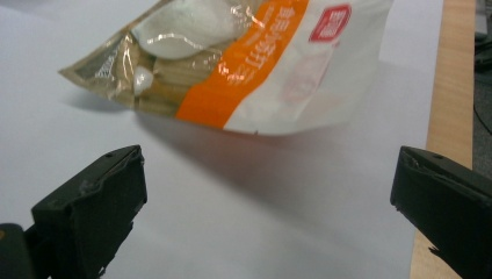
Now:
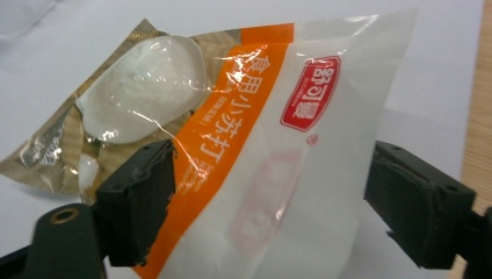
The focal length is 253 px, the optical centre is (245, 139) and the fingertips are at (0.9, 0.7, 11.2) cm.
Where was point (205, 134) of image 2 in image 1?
[247, 53]
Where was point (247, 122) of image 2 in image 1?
[281, 45]
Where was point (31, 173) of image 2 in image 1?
[88, 83]
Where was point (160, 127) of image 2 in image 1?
[207, 48]
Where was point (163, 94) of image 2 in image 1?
[208, 28]
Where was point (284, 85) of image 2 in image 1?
[308, 23]
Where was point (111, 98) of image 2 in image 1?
[165, 27]
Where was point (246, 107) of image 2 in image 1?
[278, 37]
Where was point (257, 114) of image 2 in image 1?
[288, 40]
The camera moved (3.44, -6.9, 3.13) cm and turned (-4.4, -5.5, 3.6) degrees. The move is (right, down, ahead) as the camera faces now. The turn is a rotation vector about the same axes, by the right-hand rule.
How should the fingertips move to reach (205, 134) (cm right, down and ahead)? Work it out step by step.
In image 1: (247, 53)
Lens distortion: small
With the camera's turn undone = (247, 53) rotated by (4.4, 5.5, -3.6) degrees = (266, 30)
Shift in y = 30 − 134 = -104 px
Pixels from centre = 30 − 139 = -109 px
Depth = (focal length × move down − pixels from centre × move ahead) ÷ shift = (253 × (-6.9) − (-109) × 3.13) ÷ (-104) = (-1745.7 − (-341.17)) ÷ (-104) = -1404.53 ÷ (-104) = 13.5 cm
Right of the camera = (x − centre x) × depth ÷ focal length = (205 − 245) × 13.5 ÷ 253 = -2.1 cm
Down from the camera = (y − centre y) × depth ÷ focal length = (134 − 139) × 13.5 ÷ 253 = -0.3 cm
Offset = (right, down, depth) − fingertips = (-2.1, -0.3, 13.5) − (0.9, 0.7, 11.2) = (-3.0, -1.0, 2.3) cm
Would the fingertips close on that exact spot? no
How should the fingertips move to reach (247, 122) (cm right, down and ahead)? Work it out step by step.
In image 1: (281, 45)
Lens distortion: small
With the camera's turn undone = (281, 45) rotated by (4.4, 5.5, -3.6) degrees = (301, 17)
Shift in y = 17 − 122 = -105 px
Pixels from centre = 17 − 139 = -122 px
Depth = (focal length × move down − pixels from centre × move ahead) ÷ shift = (253 × (-6.9) − (-122) × 3.13) ÷ (-105) = (-1745.7 − (-381.86)) ÷ (-105) = -1363.84 ÷ (-105) = 13.0 cm
Right of the camera = (x − centre x) × depth ÷ focal length = (247 − 245) × 13.0 ÷ 253 = 0.1 cm
Down from the camera = (y − centre y) × depth ÷ focal length = (122 − 139) × 13.0 ÷ 253 = -0.9 cm
Offset = (right, down, depth) − fingertips = (0.1, -0.9, 13.0) − (0.9, 0.7, 11.2) = (-0.8, -1.6, 1.8) cm
Would the fingertips close on that exact spot? no
